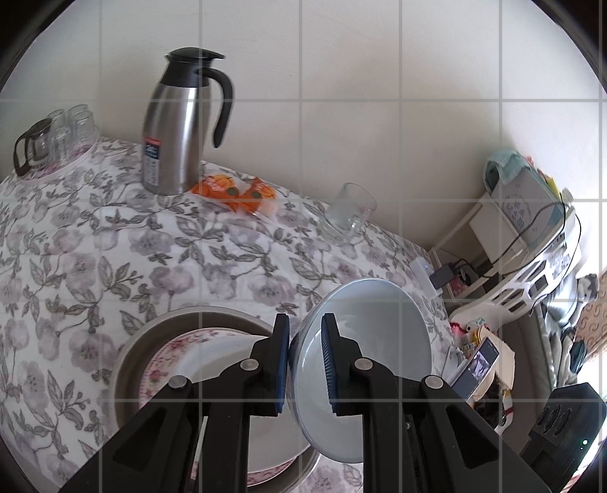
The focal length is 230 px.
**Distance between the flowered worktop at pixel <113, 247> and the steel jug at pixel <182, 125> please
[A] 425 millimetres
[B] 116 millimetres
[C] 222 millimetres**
C

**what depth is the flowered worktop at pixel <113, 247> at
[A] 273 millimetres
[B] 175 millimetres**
A

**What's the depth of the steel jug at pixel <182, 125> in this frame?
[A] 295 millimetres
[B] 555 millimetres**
A

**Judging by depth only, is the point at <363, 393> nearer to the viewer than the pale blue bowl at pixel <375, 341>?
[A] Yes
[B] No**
A

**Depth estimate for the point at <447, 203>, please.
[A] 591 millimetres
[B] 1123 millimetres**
A

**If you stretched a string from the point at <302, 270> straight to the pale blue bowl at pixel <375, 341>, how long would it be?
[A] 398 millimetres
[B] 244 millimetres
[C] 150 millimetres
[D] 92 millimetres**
B

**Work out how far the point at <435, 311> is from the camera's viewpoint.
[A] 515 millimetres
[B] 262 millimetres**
A

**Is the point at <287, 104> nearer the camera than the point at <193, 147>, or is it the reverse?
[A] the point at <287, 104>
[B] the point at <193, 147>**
B

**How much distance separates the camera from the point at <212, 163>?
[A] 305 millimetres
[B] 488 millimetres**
B

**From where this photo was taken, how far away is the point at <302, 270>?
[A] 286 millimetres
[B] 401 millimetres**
B

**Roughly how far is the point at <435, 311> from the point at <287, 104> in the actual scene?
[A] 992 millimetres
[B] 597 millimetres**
B

